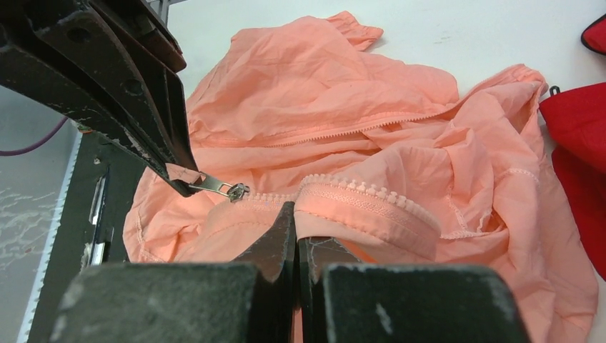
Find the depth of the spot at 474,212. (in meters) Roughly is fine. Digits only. 0.26
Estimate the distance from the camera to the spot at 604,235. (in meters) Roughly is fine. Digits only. 0.28
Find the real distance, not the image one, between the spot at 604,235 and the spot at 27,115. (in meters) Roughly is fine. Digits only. 0.80
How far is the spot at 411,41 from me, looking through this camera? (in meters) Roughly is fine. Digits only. 0.48
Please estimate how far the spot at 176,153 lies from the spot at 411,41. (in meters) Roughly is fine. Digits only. 0.43
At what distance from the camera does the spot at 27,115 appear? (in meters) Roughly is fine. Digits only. 0.53
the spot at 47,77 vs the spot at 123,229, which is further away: spot at 123,229
